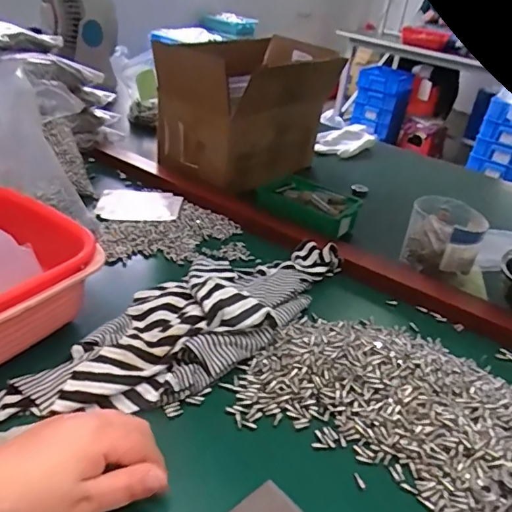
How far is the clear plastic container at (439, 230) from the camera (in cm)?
68.6
